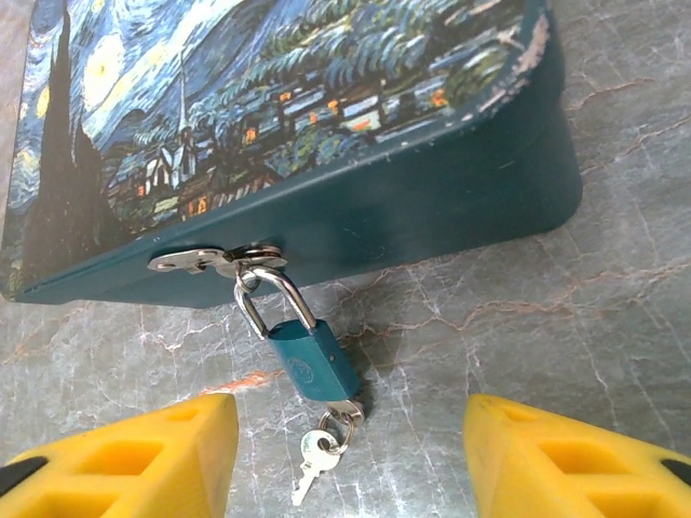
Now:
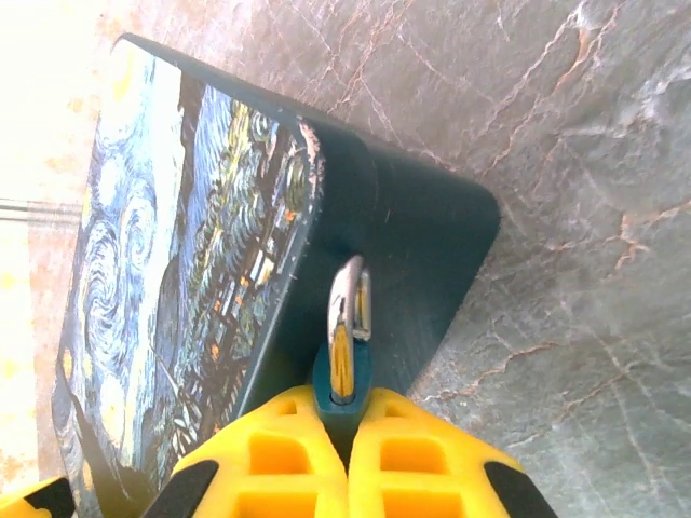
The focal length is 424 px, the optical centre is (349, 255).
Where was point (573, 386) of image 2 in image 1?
[656, 119]
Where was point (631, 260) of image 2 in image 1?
out of view
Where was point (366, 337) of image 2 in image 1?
moved
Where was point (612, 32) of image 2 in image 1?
out of view
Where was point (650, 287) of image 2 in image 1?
out of view
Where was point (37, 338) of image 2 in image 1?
out of view
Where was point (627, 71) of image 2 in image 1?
out of view
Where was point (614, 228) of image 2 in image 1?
out of view
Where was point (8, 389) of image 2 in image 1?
out of view
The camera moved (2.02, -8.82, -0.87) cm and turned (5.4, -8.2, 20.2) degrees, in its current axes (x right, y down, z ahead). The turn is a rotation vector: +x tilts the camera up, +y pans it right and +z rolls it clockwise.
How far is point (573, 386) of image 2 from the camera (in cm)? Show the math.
In image 1: (656, 119)
Lens distortion: small
Without the rotation = (656, 119) rotated by (-5.4, 8.2, -20.2) degrees = (676, 34)
Disparity in y = 34 - 386 = -352 px
Pixels from centre = 34 - 255 = -221 px
Depth = (focal length * move down - pixels from centre * move ahead) / disparity = (424 * (-8.82) - (-221) * (-0.87)) / (-352) = (-3739.68 - 192.27) / (-352) = -3931.95 / (-352) = 11.2 cm
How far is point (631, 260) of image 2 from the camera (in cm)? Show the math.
In image 1: out of view, so can't triangulate
Estimated depth: about 10.2 cm
